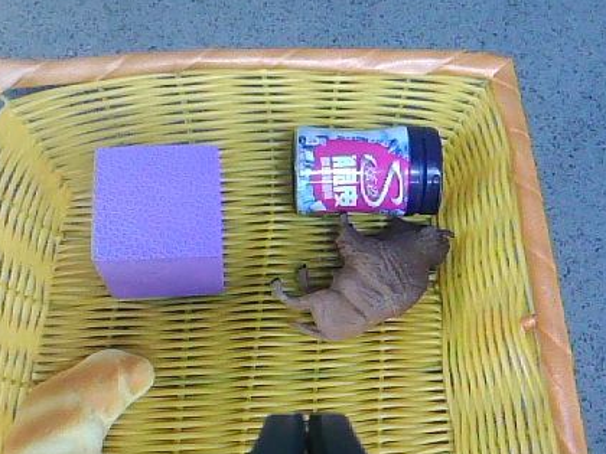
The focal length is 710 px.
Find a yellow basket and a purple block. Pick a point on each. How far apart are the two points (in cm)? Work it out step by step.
Yellow basket: pixel (456, 392), depth ≈ 36.2 cm
Purple block: pixel (157, 208), depth ≈ 34.2 cm
Difference across the image ≈ 17.4 cm
Depth difference = 36.2 − 34.2 = 2.0 cm
Distance = √(difference across the image² + depth difference²) = √(17.4² + 2.0²) = 17.5 cm
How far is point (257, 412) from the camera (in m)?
0.364
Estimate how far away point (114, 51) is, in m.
0.464
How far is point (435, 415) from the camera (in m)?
0.363
